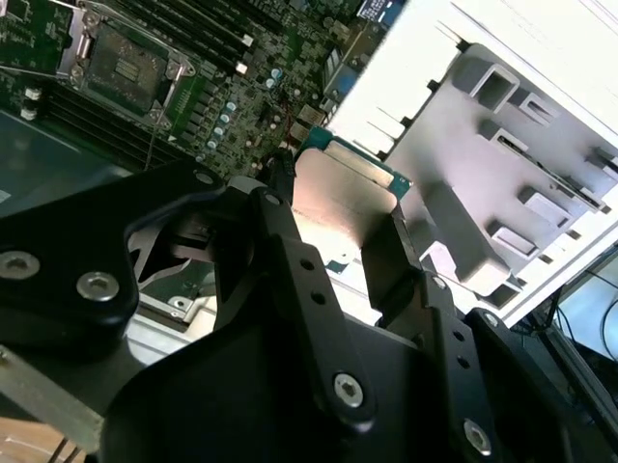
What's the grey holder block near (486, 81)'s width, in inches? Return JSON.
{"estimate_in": 1.9}
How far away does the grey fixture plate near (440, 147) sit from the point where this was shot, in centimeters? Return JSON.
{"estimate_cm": 37.3}
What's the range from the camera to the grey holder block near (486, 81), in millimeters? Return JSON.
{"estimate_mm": 327}
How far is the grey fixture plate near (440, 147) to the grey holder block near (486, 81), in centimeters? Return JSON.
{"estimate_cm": 7.0}
